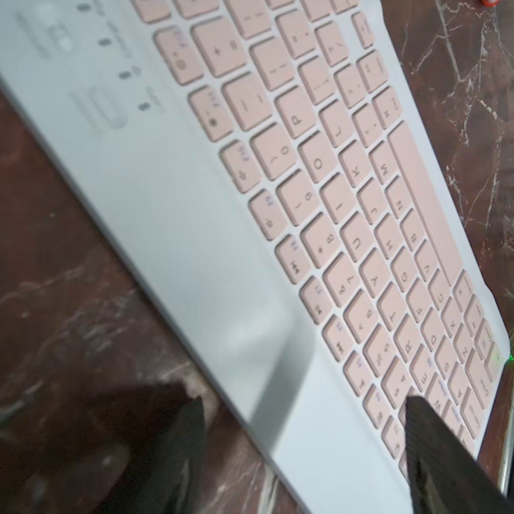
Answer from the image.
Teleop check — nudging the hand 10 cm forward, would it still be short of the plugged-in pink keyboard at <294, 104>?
Nope
